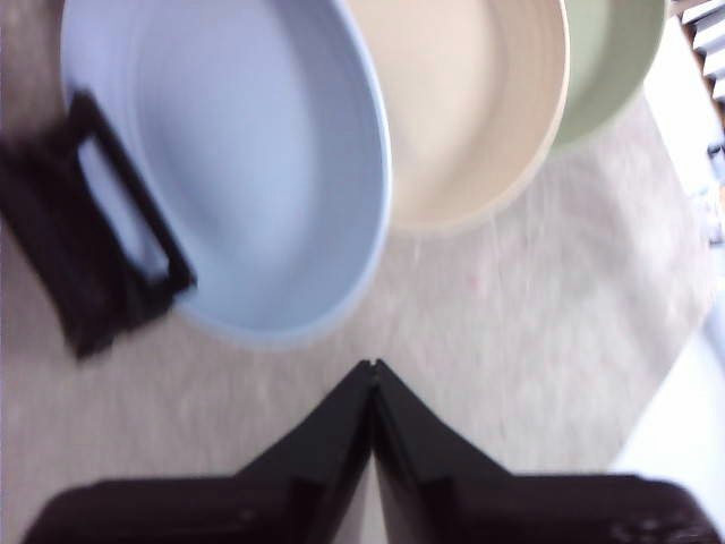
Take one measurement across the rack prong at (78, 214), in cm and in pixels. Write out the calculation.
Real span ≈ 12.1 cm
Edge pixels: (34, 134), (141, 327)
Apparent span = √((141 - 34)² + (327 - 134)²) = 221 px
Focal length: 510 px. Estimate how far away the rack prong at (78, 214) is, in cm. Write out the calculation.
Depth = focal length · real span / apparent span = 510 · 12.1 / 221 = 27.9 cm
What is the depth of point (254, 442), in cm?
33.8
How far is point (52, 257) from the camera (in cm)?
25.7
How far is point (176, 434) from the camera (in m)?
0.31
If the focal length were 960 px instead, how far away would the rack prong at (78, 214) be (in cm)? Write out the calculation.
Depth = focal length · real span / apparent span = 960 · 12.1 / 221 = 52.6 cm
